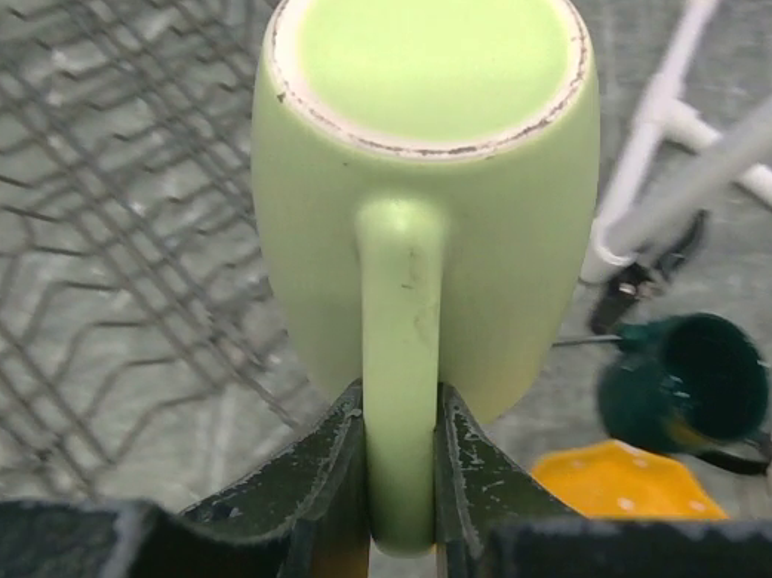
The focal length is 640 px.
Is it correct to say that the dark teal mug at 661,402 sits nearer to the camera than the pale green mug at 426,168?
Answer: No
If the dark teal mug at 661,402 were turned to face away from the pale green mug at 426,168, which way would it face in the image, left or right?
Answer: Right
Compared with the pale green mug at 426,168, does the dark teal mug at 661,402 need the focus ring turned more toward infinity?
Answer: Yes
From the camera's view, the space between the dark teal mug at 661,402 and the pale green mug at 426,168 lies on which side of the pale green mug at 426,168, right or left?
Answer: Right
